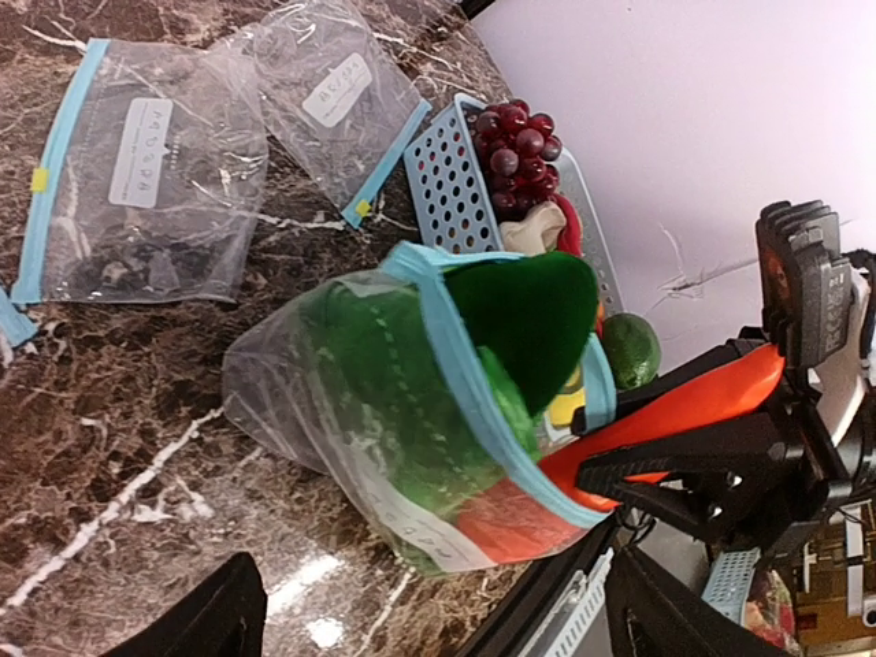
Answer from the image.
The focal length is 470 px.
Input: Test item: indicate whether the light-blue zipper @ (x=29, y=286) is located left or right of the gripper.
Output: left
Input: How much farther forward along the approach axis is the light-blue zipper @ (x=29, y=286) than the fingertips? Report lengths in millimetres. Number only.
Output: 109
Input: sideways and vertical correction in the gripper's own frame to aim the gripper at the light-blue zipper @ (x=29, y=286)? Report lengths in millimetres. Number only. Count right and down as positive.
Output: -205, -35
